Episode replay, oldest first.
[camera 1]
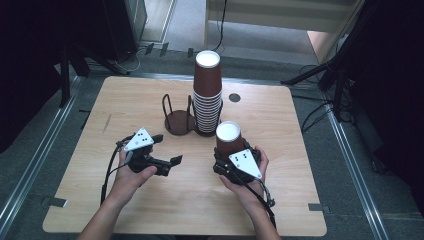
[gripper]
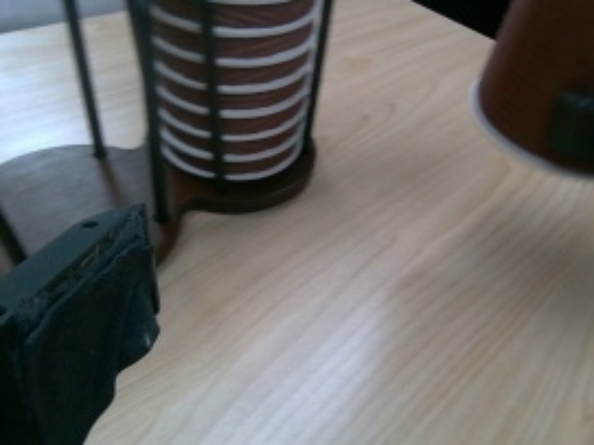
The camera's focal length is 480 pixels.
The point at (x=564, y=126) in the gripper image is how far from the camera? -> 16.6 cm.
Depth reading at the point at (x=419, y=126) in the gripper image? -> 36.6 cm.
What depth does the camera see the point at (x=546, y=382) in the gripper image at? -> 21.8 cm.
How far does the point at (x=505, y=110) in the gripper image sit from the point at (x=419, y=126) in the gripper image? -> 17.5 cm.
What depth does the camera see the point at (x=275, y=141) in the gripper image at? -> 26.3 cm.
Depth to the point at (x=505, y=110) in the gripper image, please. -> 19.4 cm.
